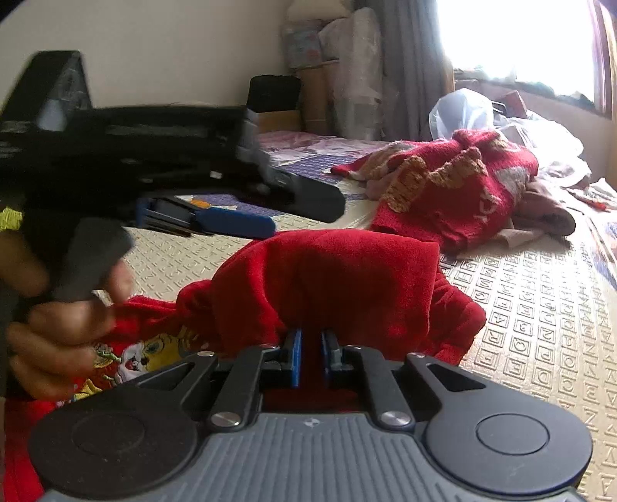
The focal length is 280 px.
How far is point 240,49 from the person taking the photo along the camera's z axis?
4.534 feet

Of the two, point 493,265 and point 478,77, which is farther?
point 478,77

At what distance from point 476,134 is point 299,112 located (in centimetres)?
154.7

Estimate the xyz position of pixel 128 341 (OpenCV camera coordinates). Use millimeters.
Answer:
(-144, 59, 188)

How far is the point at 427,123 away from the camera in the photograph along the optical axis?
1.443m

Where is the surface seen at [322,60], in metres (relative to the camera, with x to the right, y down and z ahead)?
(0.070, -1.340, 1.524)

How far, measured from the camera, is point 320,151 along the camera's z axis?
105.5 cm

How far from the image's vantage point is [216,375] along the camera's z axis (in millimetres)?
81

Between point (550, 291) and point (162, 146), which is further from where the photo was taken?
point (550, 291)

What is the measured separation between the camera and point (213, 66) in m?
1.318

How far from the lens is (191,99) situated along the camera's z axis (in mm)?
1304

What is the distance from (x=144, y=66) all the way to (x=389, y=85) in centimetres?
140.0

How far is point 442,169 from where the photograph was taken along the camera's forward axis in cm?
39.8

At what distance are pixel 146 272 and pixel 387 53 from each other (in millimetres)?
1805

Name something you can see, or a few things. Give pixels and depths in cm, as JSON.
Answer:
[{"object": "garment", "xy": [339, 278], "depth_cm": 13.8}]

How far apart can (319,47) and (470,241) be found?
1835mm

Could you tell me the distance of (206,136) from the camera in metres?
0.071

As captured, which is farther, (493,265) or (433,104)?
(433,104)
